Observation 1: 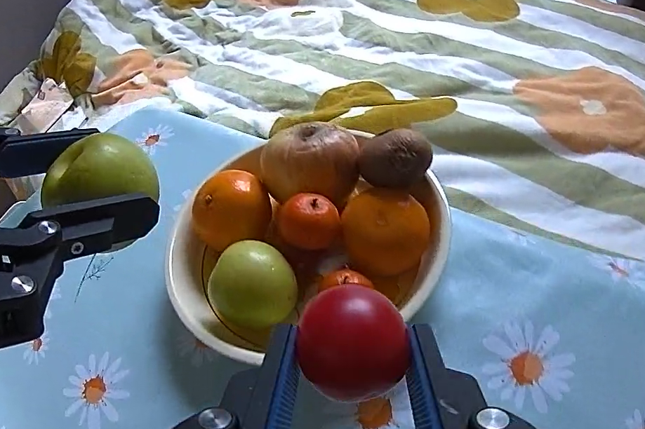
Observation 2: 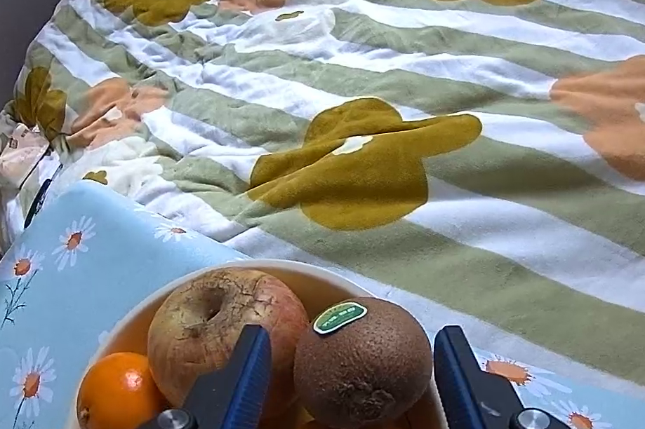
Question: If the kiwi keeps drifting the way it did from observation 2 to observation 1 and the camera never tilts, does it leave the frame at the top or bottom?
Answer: top

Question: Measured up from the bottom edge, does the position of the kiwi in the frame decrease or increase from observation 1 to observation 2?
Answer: decrease

